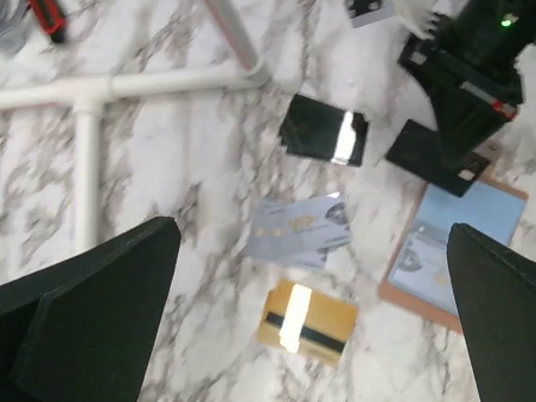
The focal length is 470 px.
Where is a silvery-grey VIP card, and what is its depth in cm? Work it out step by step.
Pixel: (313, 224)
Edges: (249, 233), (346, 222)
Size in the image = sqrt((346 - 249)^2 + (233 - 222)^2) = 98 px
Actual size: about 10.4 cm
Depth = focal length * actual size / size in the image = 470 * 10.4 / 98 = 49.9 cm
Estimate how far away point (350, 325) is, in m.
0.473
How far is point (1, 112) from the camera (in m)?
0.546
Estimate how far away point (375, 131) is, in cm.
51.3
